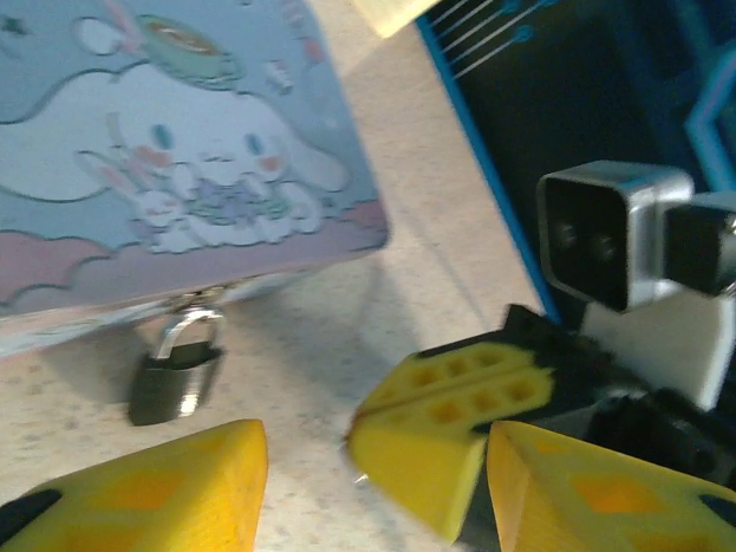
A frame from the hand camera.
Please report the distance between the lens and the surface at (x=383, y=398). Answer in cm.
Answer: roughly 14.2 centimetres
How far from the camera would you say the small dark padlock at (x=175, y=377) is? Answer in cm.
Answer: roughly 16.4 centimetres
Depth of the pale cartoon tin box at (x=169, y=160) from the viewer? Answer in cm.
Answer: roughly 13.5 centimetres
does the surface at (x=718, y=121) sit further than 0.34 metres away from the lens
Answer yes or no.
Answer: yes
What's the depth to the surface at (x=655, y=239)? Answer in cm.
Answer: roughly 13.2 centimetres
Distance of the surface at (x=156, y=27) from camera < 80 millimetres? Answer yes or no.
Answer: no
